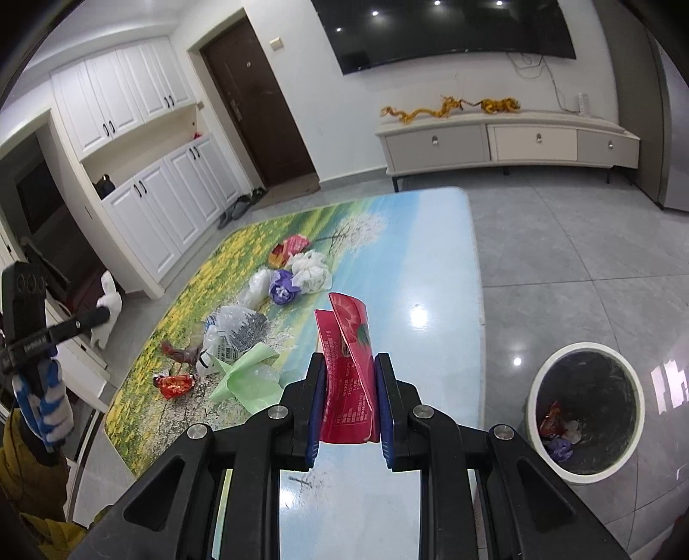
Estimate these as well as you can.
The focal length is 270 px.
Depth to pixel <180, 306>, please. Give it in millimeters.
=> Depth: 477 millimeters.
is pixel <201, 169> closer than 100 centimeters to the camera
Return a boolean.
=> false
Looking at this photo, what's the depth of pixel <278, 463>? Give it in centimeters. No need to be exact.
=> It's 6 centimeters away.
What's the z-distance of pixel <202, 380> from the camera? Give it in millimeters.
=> Around 301 millimeters.
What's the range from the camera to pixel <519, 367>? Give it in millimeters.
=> Its depth is about 594 millimeters.
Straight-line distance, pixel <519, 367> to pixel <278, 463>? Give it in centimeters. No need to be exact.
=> That's roughly 73 centimeters.
